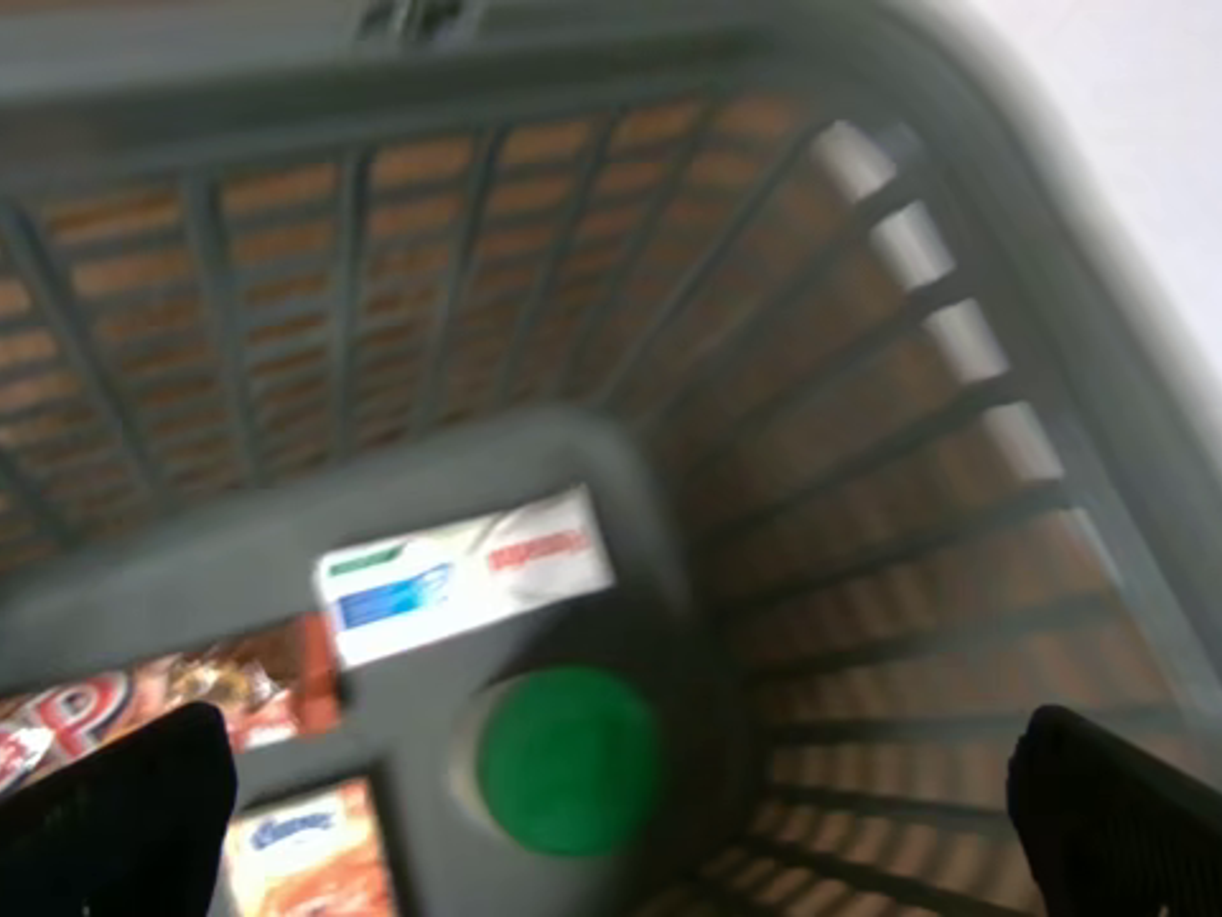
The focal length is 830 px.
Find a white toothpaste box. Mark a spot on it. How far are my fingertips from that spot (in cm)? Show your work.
Where the fingertips would meet: at (608, 751), depth ≈ 9.5 cm
White toothpaste box: at (416, 587), depth ≈ 35.2 cm
Forward = object depth - fingertip depth = 35.2 - 9.5 = 25.7 cm
Right of the fingertips ≈ -8.4 cm
Down from the fingertips ≈ 2.1 cm
Distance = sqrt(forward^2 + right^2 + down^2) = sqrt(25.7^2 + (-8.4)^2 + 2.1^2) = 27.1 cm
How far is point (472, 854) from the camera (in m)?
0.351
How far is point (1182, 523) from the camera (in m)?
0.206
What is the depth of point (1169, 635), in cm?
21.0
